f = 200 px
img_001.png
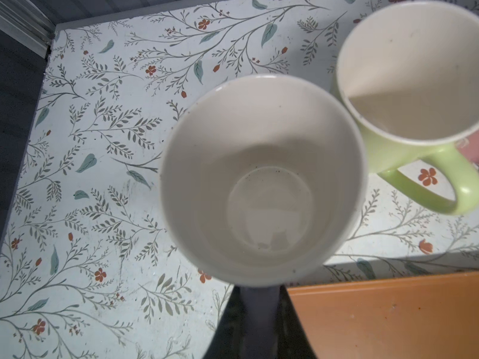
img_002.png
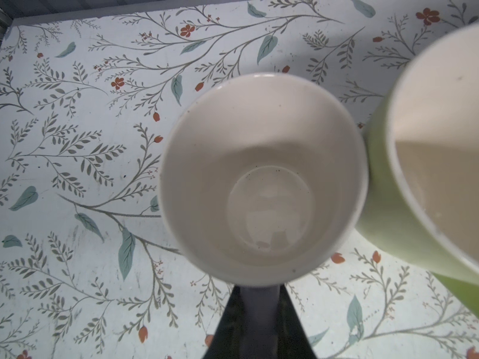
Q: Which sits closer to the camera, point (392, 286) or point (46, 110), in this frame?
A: Point (392, 286).
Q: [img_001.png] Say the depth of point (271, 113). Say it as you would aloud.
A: Eleven centimetres.
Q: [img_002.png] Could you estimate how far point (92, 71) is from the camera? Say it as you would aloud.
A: Twenty-five centimetres.
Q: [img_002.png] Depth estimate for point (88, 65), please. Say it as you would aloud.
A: Twenty-five centimetres.
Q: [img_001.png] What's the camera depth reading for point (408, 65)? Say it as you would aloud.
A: Thirteen centimetres.
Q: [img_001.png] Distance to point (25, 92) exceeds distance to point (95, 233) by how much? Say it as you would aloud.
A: Thirteen centimetres.
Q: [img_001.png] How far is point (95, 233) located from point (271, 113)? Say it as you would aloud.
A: Twenty-six centimetres.
